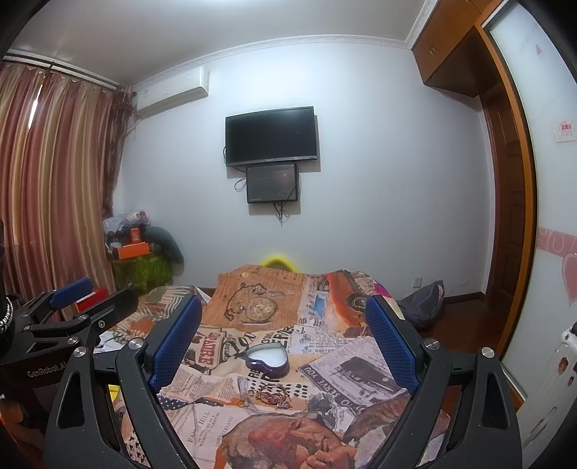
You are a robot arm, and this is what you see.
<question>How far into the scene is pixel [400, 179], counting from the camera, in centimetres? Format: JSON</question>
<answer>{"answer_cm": 154.8}</answer>
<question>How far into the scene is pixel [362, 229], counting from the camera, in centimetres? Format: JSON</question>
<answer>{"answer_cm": 166.7}</answer>
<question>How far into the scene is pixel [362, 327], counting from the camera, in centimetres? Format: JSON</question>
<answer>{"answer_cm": 75.0}</answer>
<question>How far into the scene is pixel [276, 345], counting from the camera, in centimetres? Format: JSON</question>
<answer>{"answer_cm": 50.8}</answer>
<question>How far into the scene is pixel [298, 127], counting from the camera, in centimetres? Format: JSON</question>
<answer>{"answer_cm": 156.0}</answer>
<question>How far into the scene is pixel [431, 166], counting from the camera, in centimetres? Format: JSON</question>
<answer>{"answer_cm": 147.5}</answer>
